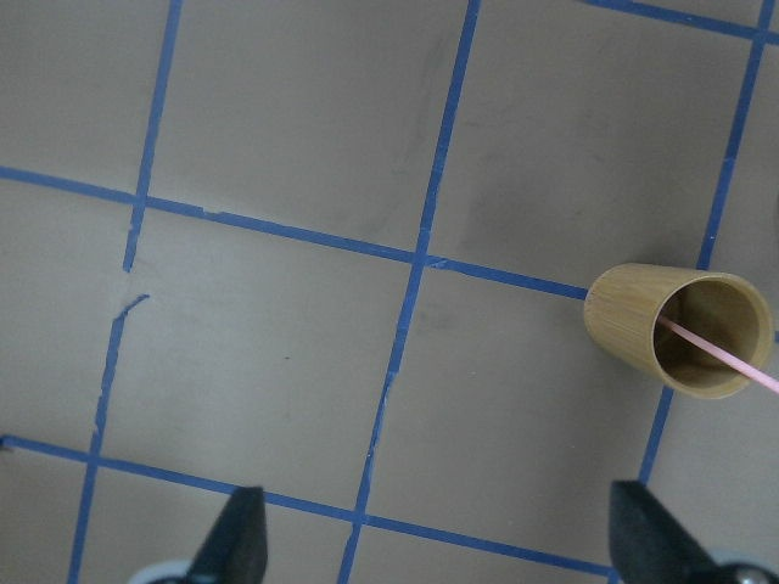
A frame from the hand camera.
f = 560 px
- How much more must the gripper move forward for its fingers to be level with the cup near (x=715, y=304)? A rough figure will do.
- 25 centimeters
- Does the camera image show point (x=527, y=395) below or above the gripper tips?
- above
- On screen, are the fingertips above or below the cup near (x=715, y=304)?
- below
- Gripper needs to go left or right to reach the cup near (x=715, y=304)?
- right
